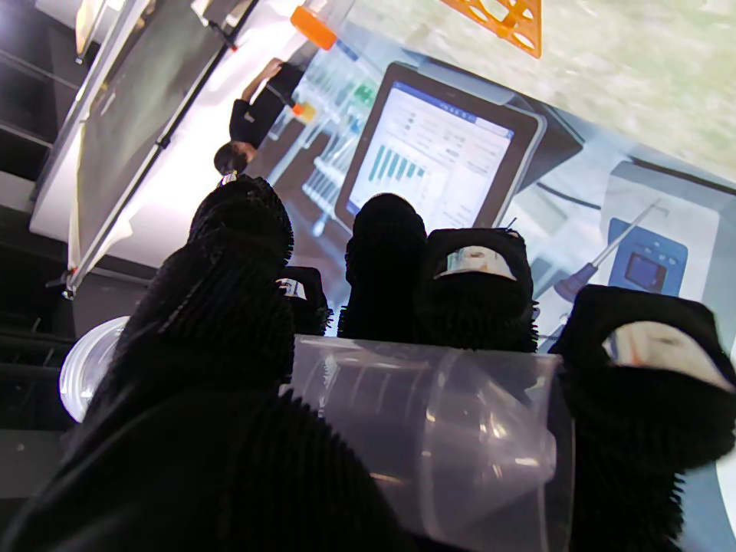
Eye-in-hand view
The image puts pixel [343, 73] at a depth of 101 centimeters.
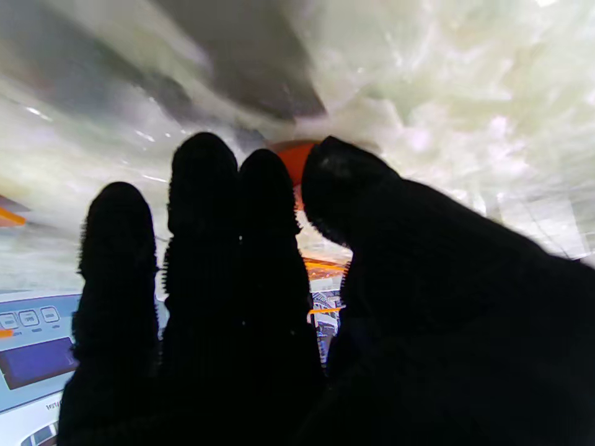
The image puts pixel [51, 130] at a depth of 9 centimeters.
